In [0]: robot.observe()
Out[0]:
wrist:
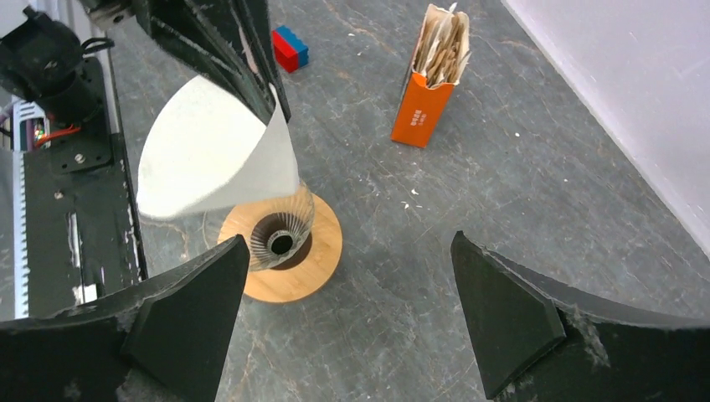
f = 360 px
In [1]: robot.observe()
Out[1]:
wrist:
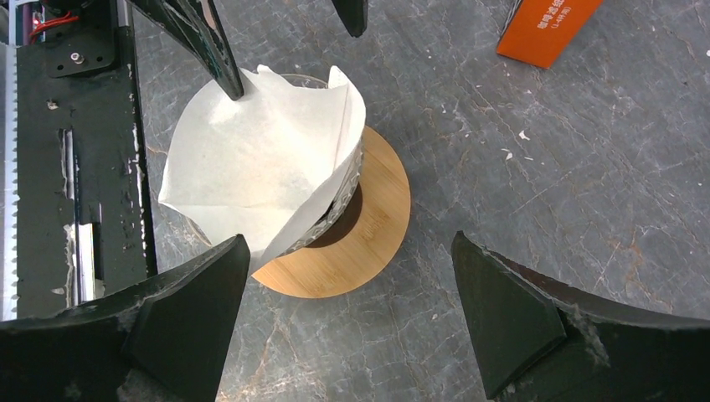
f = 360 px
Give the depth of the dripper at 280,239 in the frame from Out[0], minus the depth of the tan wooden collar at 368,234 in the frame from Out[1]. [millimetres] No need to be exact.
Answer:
146
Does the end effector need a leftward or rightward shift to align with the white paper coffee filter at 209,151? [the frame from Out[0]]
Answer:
left
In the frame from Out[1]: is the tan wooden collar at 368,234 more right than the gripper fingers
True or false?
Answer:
True.
